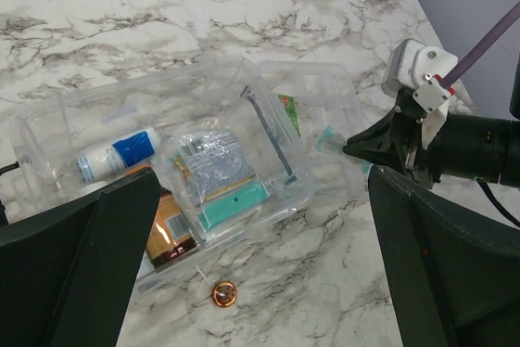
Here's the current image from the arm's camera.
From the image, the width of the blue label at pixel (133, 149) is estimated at 3.3 centimetres.
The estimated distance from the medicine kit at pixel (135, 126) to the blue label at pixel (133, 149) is 5.2 centimetres.
